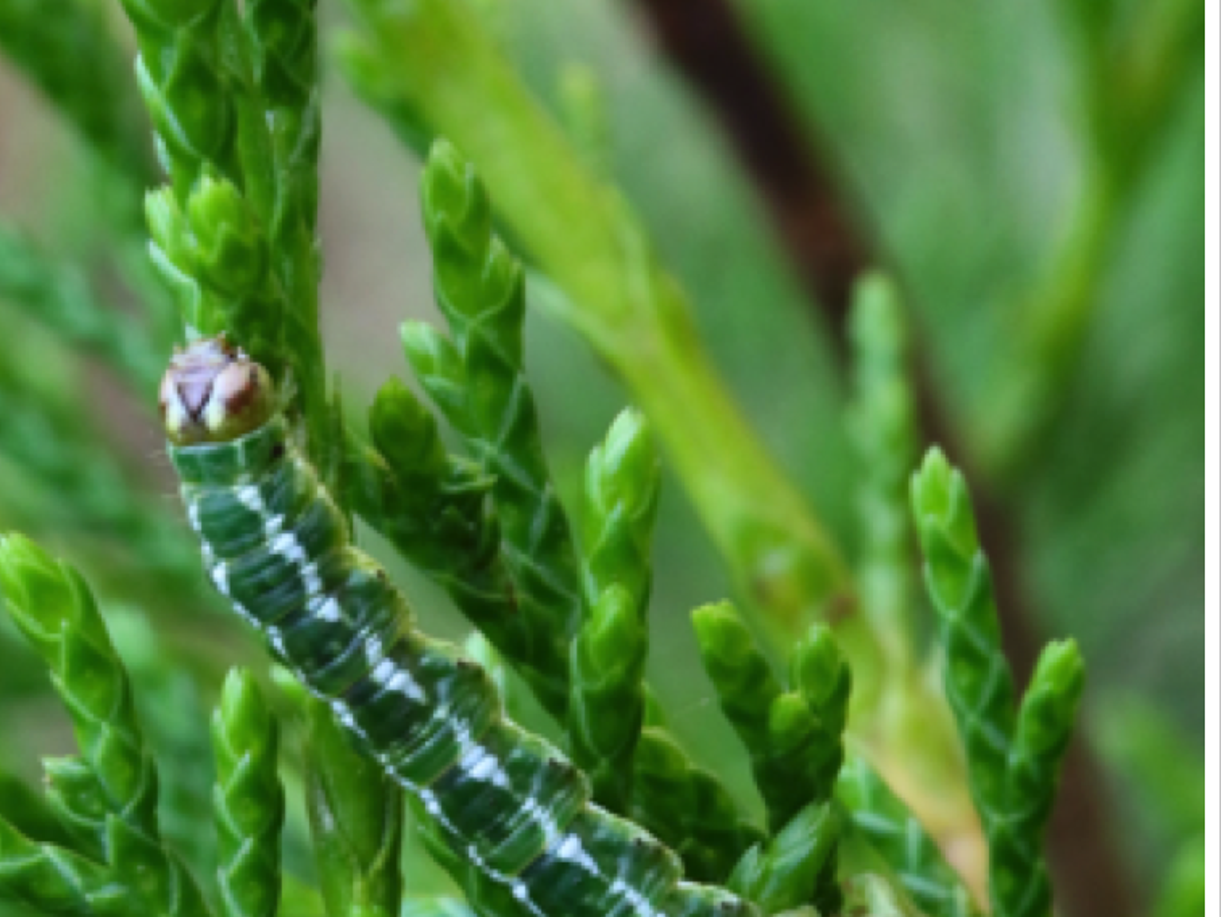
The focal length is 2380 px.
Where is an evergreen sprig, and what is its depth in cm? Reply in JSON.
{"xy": [493, 403], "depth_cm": 5.0}
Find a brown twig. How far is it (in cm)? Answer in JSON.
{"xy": [828, 282], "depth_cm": 7.9}
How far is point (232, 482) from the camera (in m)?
0.048
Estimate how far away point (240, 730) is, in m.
0.048
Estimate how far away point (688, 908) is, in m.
0.049
